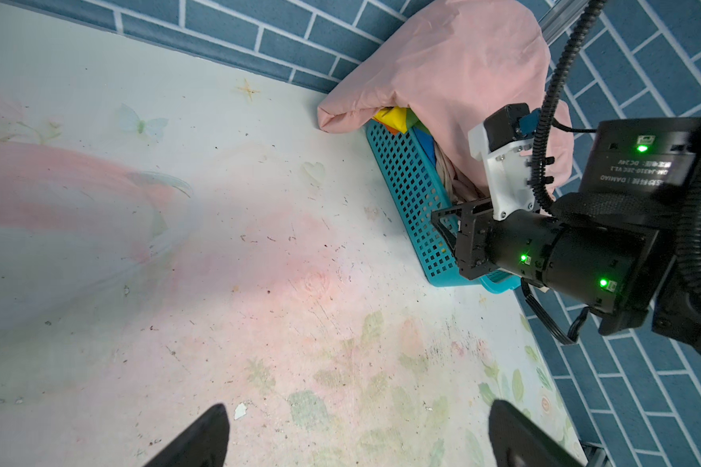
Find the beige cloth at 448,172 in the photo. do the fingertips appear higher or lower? lower
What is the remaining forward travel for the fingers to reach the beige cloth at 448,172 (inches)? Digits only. 11.6
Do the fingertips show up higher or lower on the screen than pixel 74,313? lower
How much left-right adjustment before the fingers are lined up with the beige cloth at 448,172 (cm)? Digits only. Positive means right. +12.3
